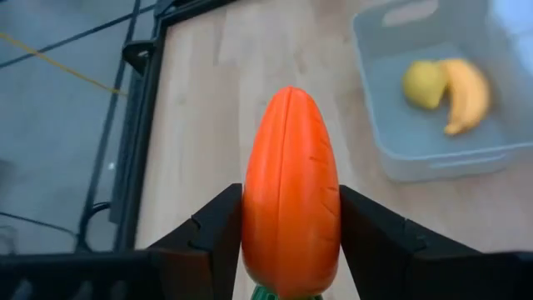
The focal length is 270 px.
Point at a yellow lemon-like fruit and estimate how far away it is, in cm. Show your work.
Location: (425, 77)
Opposite edges: (416, 105), (432, 61)
Size in pixels = √((432 - 416)² + (105 - 61)²) = 47 px
Real size ≈ 4.9 cm
Distance from the camera = focal length × real size / size in pixels = 270 × 4.9 / 47 = 28.1 cm
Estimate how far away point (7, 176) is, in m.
1.974
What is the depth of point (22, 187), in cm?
186.3
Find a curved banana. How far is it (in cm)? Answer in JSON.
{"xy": [467, 82], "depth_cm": 28.0}
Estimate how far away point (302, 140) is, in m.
0.093
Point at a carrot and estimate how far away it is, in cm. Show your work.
Location: (291, 201)
Opposite edges: (244, 192), (338, 192)
Size in pixels = 338 - 244 = 94 px
Real size ≈ 3.3 cm
Distance from the camera = focal length × real size / size in pixels = 270 × 3.3 / 94 = 9.5 cm
